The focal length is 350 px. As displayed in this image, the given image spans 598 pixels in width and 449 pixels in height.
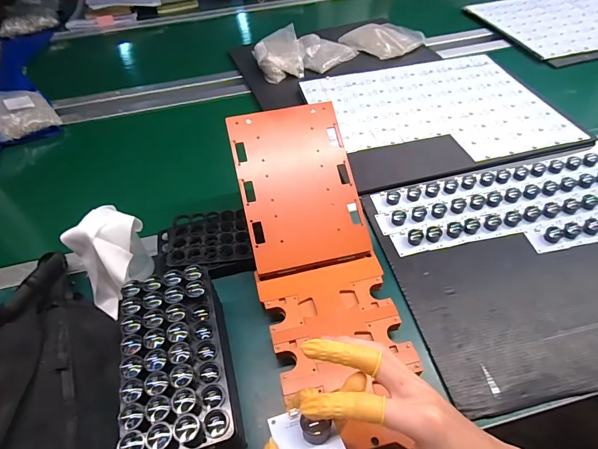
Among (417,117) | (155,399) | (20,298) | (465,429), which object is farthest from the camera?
(417,117)

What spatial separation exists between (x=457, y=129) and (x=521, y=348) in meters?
0.439

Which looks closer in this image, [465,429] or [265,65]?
[465,429]

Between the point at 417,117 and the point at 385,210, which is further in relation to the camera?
the point at 417,117

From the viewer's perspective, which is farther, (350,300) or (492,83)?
(492,83)

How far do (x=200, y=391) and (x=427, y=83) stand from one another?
2.554 feet

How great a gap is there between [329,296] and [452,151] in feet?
1.295

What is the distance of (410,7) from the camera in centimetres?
167.5

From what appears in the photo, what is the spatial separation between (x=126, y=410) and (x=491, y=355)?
0.408 metres

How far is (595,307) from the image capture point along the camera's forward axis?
463mm

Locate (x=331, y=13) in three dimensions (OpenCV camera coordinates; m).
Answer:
(0.183, -1.178, 2.078)

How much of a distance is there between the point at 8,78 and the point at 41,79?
0.709 feet

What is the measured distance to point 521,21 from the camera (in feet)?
3.340

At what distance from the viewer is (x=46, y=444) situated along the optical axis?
1.177 ft

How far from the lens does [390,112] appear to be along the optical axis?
751 millimetres

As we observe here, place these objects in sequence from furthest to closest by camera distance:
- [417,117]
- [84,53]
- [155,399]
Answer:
[84,53] → [417,117] → [155,399]

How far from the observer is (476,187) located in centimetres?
60.4

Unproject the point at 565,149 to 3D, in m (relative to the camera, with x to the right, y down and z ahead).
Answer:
(0.480, -0.132, 0.656)

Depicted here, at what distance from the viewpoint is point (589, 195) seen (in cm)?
57.1

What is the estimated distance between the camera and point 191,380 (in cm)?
32.7

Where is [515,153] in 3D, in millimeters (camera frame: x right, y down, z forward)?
(388, -124, 651)

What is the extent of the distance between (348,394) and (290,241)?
0.256m

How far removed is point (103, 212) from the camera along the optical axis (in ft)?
1.473
